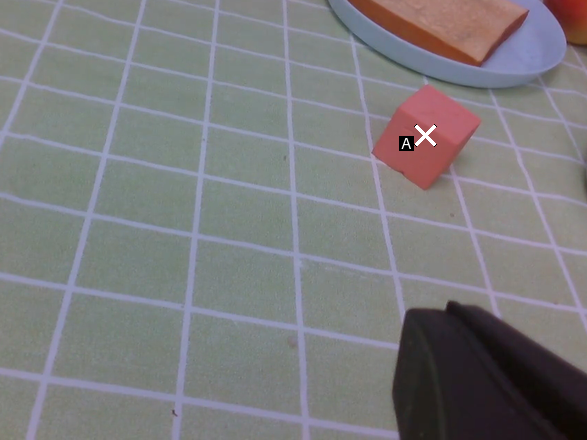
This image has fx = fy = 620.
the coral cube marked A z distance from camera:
13 in.
